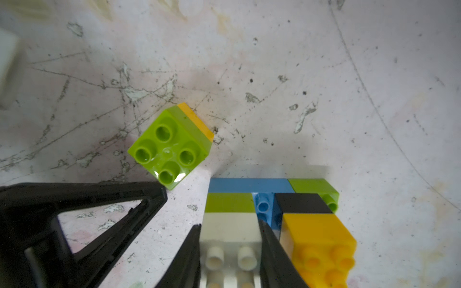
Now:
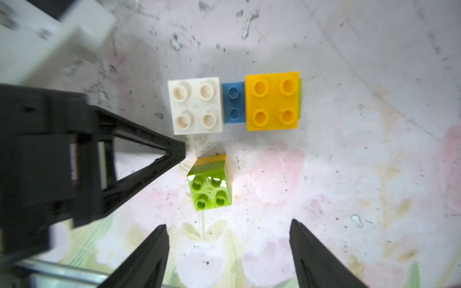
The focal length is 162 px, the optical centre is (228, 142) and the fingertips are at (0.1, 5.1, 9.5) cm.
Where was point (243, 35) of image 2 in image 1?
[295, 130]
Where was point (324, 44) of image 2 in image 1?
[385, 140]
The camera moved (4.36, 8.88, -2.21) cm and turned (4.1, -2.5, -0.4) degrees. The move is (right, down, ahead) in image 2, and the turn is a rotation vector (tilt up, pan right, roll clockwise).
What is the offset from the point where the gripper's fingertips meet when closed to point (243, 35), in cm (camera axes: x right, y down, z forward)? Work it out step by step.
In image 1: (295, 130)
Lens distortion: small
Without the rotation = (295, 130) rotated by (-4.1, 2.5, 0.4) degrees = (303, 142)
Shift in y = 142 − 35 = 107 px
Pixels from centre = 142 − 142 = 0 px
Depth = (focal length × move down − pixels from centre × move ahead) ÷ shift = (162 × 8.88 − 0 × (-2.21)) ÷ 107 = (1438.56 − 0) ÷ 107 = 1438.56 ÷ 107 = 13.4 cm
Right of the camera ≈ 1.3 cm
Down from the camera ≈ -8.2 cm
From the fingertips = (right, down, depth) − fingertips = (1.3, -8.2, 13.4) − (0.1, 5.1, 9.5) = (1.2, -13.3, 3.9) cm
Would closing now pinch that exact spot? no
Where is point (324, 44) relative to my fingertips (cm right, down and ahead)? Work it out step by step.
In image 1: (385, 140)
Lens distortion: small
Without the rotation = (385, 140) rotated by (-4.1, 2.5, 0.4) degrees = (400, 153)
Shift in y = 153 − 44 = 109 px
Pixels from centre = 153 − 142 = 11 px
Depth = (focal length × move down − pixels from centre × move ahead) ÷ shift = (162 × 8.88 − 11 × (-2.21)) ÷ 109 = (1438.56 − (-24.31)) ÷ 109 = 1462.87 ÷ 109 = 13.4 cm
Right of the camera ≈ 8.0 cm
Down from the camera ≈ -7.5 cm
From the fingertips = (right, down, depth) − fingertips = (8.0, -7.5, 13.4) − (0.1, 5.1, 9.5) = (7.9, -12.6, 3.9) cm
Would closing now pinch that exact spot? no
